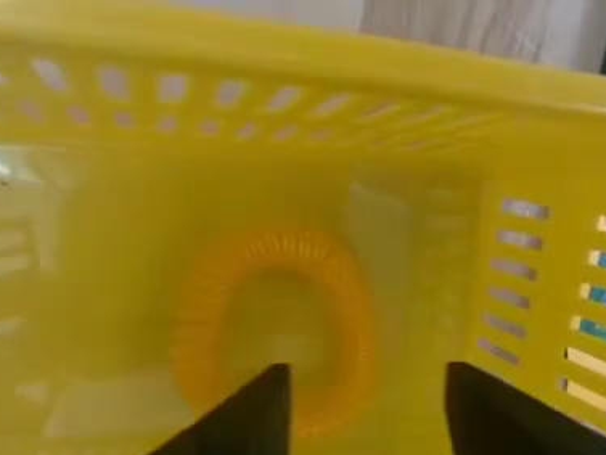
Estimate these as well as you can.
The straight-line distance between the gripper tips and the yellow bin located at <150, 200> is 59 millimeters.
